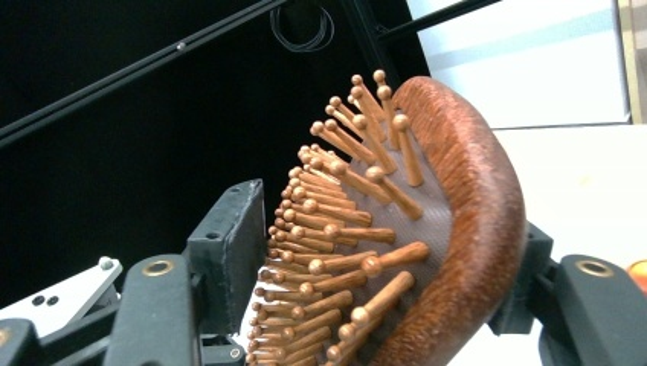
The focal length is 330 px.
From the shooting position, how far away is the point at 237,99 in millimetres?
1266

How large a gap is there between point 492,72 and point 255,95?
0.994m

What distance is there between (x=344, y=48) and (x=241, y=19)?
0.458 m

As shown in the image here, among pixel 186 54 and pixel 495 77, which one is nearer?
pixel 186 54

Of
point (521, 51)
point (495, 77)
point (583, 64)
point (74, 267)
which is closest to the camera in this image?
point (74, 267)

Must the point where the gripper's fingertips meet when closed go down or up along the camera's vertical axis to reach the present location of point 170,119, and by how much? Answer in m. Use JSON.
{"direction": "up", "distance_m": 0.223}

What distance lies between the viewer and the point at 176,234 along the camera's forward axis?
120.3cm

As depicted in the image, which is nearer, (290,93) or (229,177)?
(229,177)

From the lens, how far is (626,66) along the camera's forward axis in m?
1.095

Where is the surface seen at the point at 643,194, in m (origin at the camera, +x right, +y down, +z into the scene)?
(0.272, 0.010, 0.280)

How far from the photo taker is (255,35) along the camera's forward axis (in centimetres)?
128.5

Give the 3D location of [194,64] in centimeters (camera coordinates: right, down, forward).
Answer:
(-45.1, -41.4, 116.2)

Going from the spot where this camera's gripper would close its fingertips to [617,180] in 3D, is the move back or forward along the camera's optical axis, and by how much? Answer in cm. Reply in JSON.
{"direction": "forward", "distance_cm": 19.2}

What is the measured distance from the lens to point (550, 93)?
1291 mm

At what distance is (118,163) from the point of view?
1078 millimetres

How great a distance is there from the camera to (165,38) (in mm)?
1099

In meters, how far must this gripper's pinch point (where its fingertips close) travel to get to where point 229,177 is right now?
1.229

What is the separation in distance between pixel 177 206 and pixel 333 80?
2.708ft

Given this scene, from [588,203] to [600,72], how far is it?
118.1 centimetres

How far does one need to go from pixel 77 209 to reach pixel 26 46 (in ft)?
1.606

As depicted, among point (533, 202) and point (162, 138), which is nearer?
point (533, 202)

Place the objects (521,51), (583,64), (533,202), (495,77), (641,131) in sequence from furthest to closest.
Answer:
(495,77) > (521,51) > (583,64) > (641,131) > (533,202)

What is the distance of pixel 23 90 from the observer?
0.947 meters

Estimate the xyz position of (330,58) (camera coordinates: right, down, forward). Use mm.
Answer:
(33, -534, 1427)

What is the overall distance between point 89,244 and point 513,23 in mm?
1686

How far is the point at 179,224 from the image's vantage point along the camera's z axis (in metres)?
1.206

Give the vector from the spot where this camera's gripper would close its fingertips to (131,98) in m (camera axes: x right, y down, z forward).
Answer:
(-0.626, -0.279, 0.955)
